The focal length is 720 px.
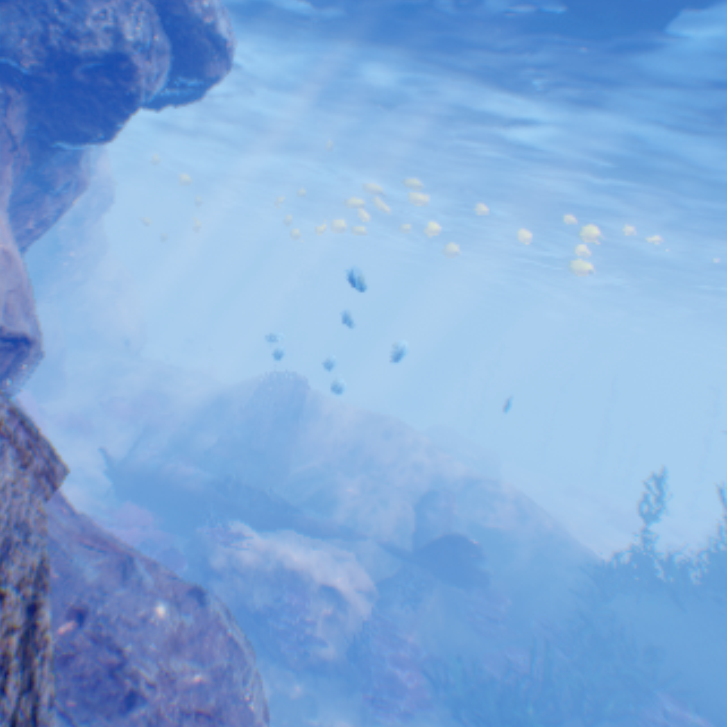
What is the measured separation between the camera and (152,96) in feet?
33.6

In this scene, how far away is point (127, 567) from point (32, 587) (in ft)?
15.7

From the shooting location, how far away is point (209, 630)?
8.13 meters

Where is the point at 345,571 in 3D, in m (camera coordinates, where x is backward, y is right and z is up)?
(-18.26, -0.55, -4.84)

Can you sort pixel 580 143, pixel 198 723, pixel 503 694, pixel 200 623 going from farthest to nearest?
1. pixel 580 143
2. pixel 503 694
3. pixel 200 623
4. pixel 198 723

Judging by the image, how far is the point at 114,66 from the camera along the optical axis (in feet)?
30.1

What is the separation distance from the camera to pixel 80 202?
24.7 meters

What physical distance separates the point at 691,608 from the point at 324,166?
21.8 m

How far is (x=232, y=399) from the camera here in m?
28.6

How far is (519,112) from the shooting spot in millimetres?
18831

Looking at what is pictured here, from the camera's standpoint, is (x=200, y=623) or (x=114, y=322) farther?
(x=114, y=322)

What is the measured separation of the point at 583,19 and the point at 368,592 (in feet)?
44.6

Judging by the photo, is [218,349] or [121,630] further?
[218,349]

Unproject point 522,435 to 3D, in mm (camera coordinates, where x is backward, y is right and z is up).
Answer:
(-76521, 15428, -6681)

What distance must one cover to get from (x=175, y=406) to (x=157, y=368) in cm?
347

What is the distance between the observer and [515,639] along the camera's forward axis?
19.1m

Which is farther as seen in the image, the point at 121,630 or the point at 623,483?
the point at 623,483

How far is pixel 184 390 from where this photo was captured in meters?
30.7

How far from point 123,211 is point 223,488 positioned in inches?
1959

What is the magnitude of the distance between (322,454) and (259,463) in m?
3.23

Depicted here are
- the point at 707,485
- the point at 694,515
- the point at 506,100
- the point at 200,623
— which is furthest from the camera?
the point at 707,485

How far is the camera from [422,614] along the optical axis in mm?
18703

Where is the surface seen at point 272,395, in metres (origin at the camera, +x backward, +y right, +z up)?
(-25.38, -3.26, -0.98)
